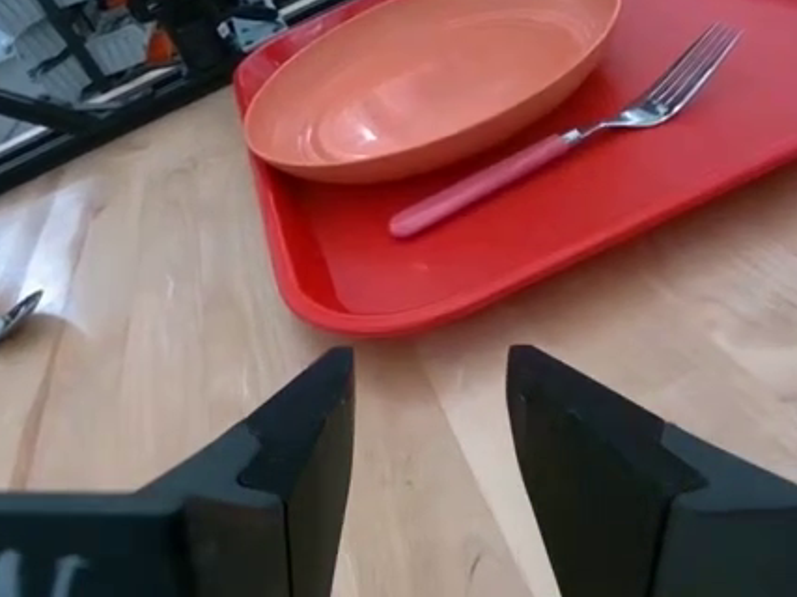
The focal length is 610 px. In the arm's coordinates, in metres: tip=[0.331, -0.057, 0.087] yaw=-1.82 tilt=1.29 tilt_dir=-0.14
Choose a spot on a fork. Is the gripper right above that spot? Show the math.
Fork: pixel (656, 107)
Where the gripper would land: below the picture
Offset right in the picture ≈ 0.109 m
Offset up in the picture ≈ 0.215 m
Picture right, in the arm's axes = (cos(yaw), sin(yaw)) = (cos(-1.82), sin(-1.82)) = (-0.247, -0.969)
Picture up, in the arm's axes = (-sin(yaw), cos(yaw)) = (0.969, -0.247)
Move = offset right × picture right + offset up × picture up = 0.109 × (-0.247, -0.969) + 0.215 × (0.969, -0.247) = (0.181, -0.159) m
Goal = tip + move = (0.331, -0.057) + (0.181, -0.159) = (0.512, -0.216) m
Length of the move = √(0.181² + (-0.159)²) = 0.241 m
Lined up (within 0.02 m)? 0.241 ≥ 0.02, so no
